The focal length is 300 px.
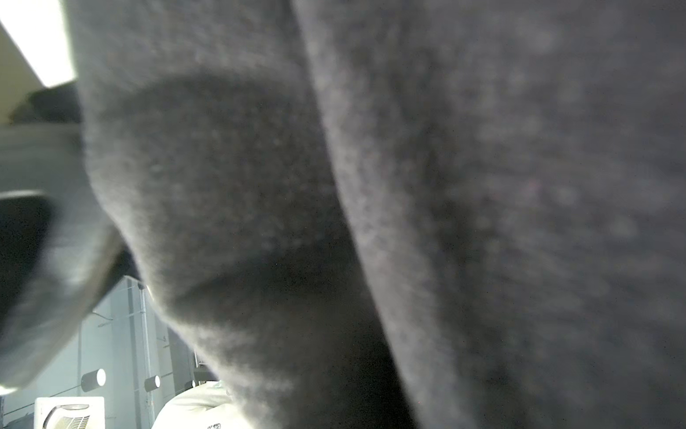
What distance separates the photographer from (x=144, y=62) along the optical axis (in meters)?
0.049

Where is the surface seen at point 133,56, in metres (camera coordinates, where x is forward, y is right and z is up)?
(0.048, -0.035, 0.025)

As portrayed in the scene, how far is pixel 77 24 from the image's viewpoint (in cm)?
4.8

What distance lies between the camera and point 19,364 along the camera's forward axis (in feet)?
0.211

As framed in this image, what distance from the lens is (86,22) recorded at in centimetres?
4.8

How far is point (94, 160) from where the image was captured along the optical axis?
0.175ft

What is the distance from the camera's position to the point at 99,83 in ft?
0.163

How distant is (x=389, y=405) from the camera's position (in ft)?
0.233

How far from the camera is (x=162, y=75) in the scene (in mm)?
49

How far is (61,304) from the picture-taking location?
2.58 inches
